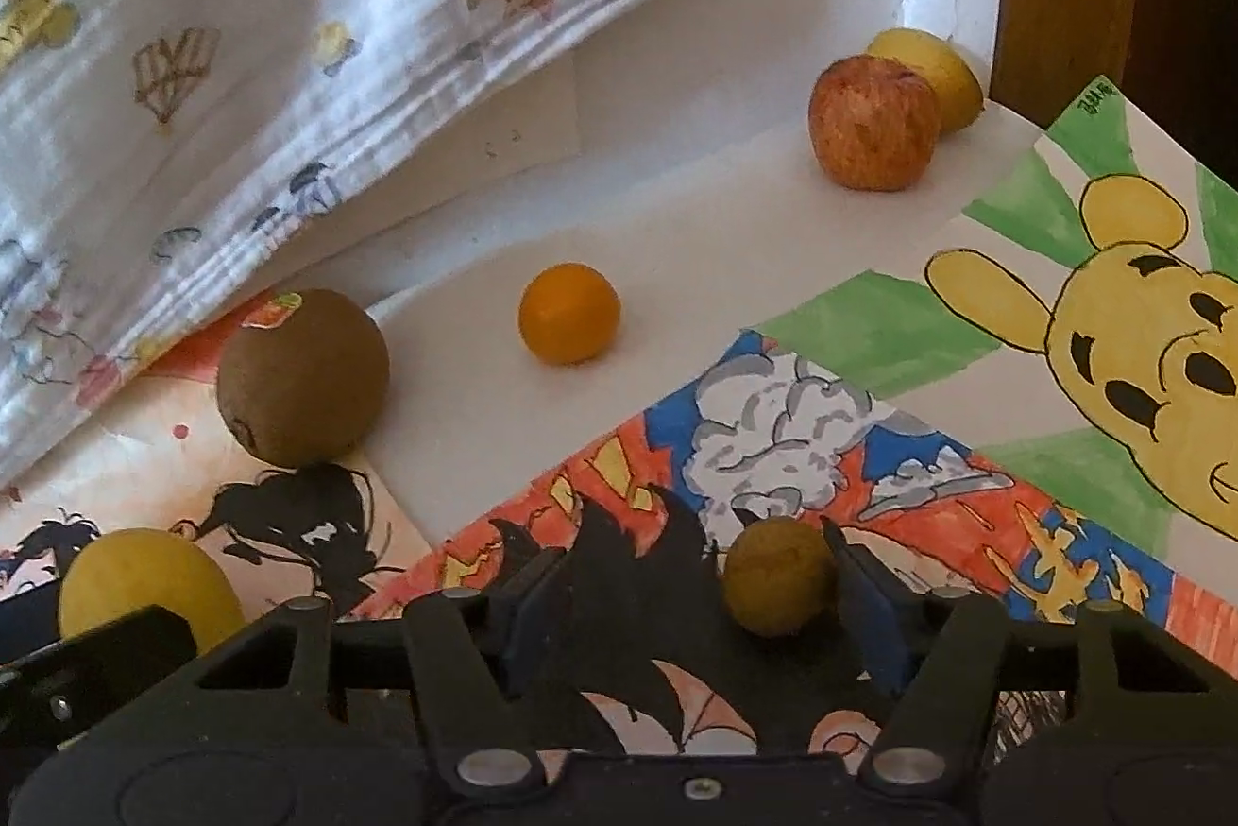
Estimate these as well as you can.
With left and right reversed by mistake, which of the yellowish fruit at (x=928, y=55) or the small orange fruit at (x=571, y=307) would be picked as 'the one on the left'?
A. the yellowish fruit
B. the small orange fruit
A
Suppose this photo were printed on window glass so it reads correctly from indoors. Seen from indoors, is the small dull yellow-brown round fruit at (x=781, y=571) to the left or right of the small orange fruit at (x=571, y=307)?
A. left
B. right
B
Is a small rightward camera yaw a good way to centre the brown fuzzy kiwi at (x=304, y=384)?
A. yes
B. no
B
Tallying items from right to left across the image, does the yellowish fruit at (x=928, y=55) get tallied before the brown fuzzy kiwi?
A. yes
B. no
A
